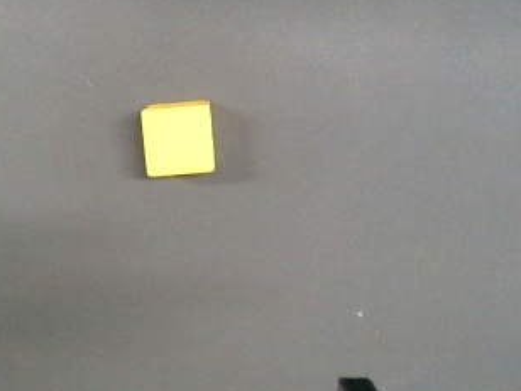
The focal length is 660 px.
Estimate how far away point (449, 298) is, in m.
0.536
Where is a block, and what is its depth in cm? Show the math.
Position in the image: (176, 129)
Edges: (174, 102), (181, 174)
Size in the image = sqrt((181 - 174)^2 + (174 - 102)^2) = 72 px
True size: about 5.3 cm
Depth = focal length * true size / size in the image = 660 * 5.3 / 72 = 48.6 cm
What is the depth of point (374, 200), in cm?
52.6
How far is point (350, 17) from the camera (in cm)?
50.6
